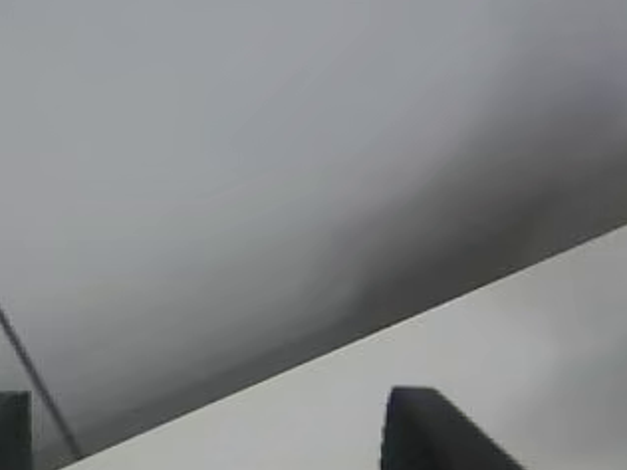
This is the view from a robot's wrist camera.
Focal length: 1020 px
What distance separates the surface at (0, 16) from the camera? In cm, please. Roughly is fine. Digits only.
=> 35
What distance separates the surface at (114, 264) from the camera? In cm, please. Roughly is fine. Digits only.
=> 46
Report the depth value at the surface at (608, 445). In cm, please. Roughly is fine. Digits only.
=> 43
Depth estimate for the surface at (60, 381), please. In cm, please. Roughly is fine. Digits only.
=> 50
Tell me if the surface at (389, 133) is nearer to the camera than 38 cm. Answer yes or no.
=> no
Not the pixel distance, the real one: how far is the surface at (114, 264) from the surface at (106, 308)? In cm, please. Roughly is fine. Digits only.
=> 3
